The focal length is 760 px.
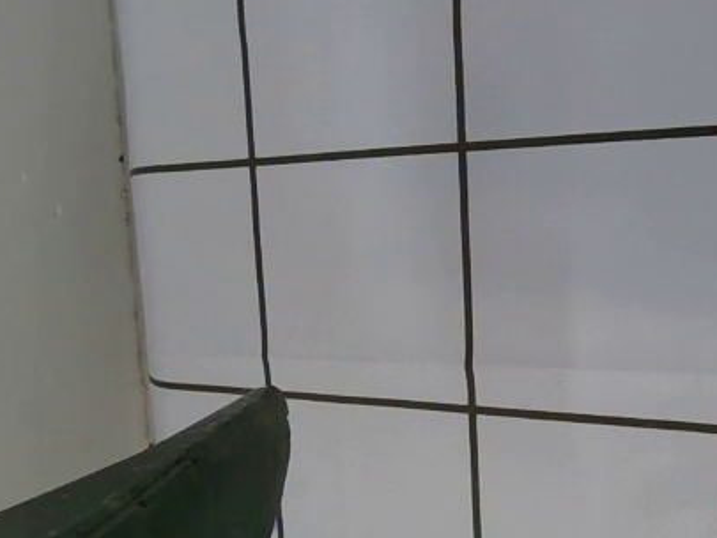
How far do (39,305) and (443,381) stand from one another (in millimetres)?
184

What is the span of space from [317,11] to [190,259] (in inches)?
4.09

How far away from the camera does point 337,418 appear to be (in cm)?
27.2

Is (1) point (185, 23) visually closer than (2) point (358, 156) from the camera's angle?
No

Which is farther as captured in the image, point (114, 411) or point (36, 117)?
point (114, 411)

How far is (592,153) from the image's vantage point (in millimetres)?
212

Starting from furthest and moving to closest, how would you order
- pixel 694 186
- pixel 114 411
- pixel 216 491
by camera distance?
pixel 114 411
pixel 694 186
pixel 216 491

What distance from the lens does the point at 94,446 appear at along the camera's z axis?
35.9 centimetres

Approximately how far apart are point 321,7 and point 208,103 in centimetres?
5.8

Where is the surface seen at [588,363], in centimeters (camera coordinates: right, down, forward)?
(6.8, 2.8, 21.8)

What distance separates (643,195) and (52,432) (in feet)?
0.867

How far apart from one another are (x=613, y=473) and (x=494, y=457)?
39 mm

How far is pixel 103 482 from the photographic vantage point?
103 millimetres

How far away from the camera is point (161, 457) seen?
0.112 metres

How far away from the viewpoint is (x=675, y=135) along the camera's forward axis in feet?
0.652

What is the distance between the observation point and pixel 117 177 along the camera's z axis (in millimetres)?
368

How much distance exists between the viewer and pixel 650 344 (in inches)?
8.13

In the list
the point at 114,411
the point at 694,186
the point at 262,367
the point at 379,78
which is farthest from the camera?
the point at 114,411

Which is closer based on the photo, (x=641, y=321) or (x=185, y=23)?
(x=641, y=321)

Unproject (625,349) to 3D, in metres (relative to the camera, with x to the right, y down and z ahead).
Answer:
(0.077, 0.023, 0.211)

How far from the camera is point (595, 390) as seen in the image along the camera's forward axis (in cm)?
21.7

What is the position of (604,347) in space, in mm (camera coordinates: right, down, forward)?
(72, 23, 215)

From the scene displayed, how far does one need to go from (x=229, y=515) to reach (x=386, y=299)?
14.0 centimetres
